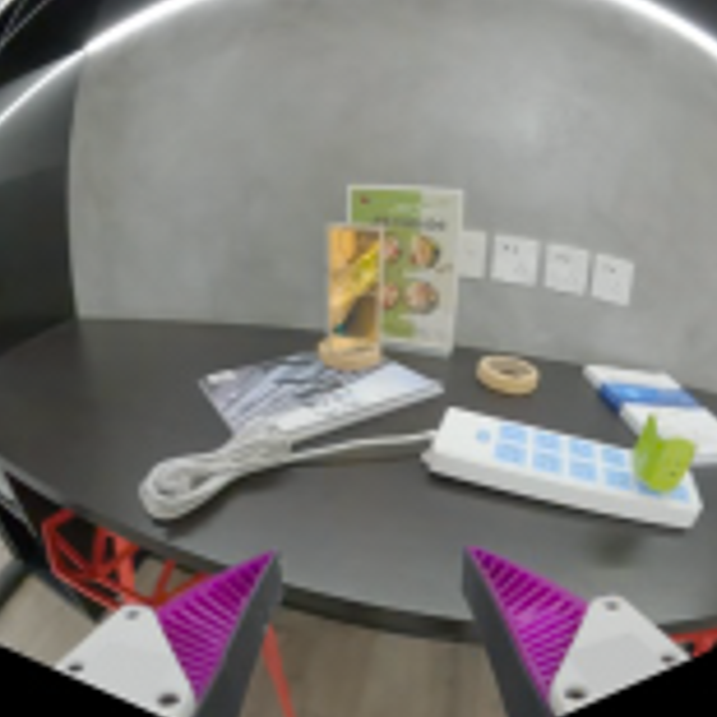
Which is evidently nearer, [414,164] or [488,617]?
[488,617]

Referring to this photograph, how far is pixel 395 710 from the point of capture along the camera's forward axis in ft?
2.75

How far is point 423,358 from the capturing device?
73.1 centimetres

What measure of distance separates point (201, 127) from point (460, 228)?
0.63m

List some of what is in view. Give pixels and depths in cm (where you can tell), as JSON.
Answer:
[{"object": "blue-and-white box", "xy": [640, 386], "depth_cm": 60.4}, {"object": "dark table", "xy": [122, 390], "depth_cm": 57.5}, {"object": "white power strip", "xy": [552, 460], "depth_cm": 37.8}, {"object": "white coiled cable", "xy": [261, 446]}, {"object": "green charger", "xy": [663, 451], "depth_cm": 28.9}, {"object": "poster", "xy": [404, 265], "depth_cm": 72.3}]

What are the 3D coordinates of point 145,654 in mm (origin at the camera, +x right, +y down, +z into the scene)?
(-52, 69, 66)

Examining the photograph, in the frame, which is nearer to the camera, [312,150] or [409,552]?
[409,552]

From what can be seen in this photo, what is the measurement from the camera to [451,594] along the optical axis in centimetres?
26.6

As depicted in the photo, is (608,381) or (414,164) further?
(414,164)

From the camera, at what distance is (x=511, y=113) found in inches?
24.32

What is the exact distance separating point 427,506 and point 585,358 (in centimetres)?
55.7

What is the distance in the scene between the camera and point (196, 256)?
880 mm

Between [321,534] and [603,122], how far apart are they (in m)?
0.83

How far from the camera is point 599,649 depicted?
0.206ft

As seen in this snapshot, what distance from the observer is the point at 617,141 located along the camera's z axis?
0.57m

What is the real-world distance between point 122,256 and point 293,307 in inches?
20.92

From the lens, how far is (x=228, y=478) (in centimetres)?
37.3

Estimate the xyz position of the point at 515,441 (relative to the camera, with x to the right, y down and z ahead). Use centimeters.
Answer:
(17.1, 8.7, 40.9)
